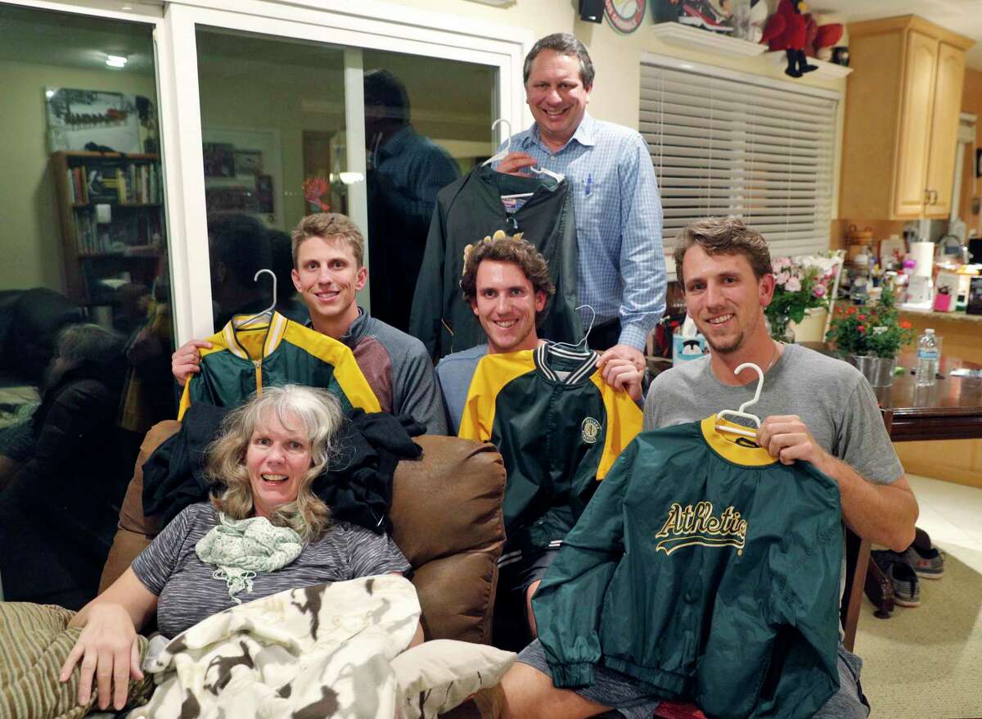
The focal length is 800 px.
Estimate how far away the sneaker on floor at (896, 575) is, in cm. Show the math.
Endpoints: (887, 550), (914, 606)
Real size ≈ 24.3 cm
Apparent size = √((914 − 887)² + (606 − 550)²) = 62 px
Depth = focal length × real size / apparent size = 800 × 24.3 / 62 = 313.5 cm
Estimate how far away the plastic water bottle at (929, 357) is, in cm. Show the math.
Endpoints: (931, 328), (925, 386)
Real size ≈ 22.7 cm
Apparent size = √((931 − 925)² + (386 − 328)²) = 58 px
Depth = focal length × real size / apparent size = 800 × 22.7 / 58 = 313.1 cm
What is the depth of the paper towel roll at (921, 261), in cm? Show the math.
Endpoints: (922, 241), (922, 276)
Real size ≈ 23.9 cm
Apparent size = 276 − 241 = 35 px
Depth = focal length × real size / apparent size = 800 × 23.9 / 35 = 546.3 cm
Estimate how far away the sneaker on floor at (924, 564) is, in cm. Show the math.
Endpoints: (905, 561), (944, 561)
Real size ≈ 16.1 cm
Apparent size = 944 − 905 = 39 px
Depth = focal length × real size / apparent size = 800 × 16.1 / 39 = 330.3 cm
